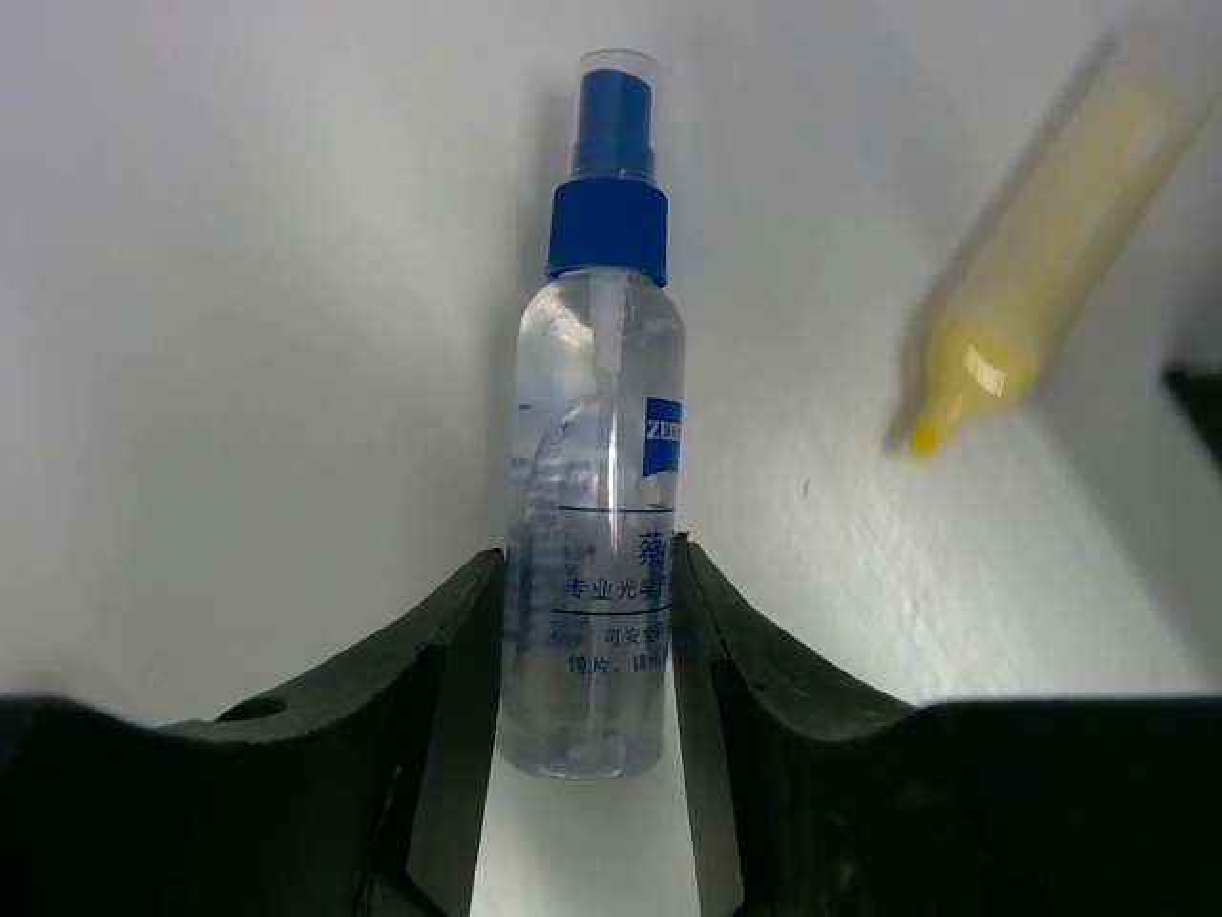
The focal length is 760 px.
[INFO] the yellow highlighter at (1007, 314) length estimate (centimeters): 10.1
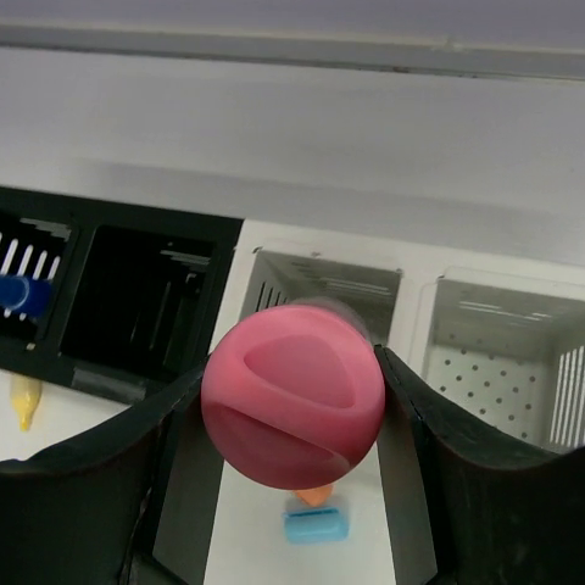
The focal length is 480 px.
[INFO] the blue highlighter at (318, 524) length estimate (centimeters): 4.1
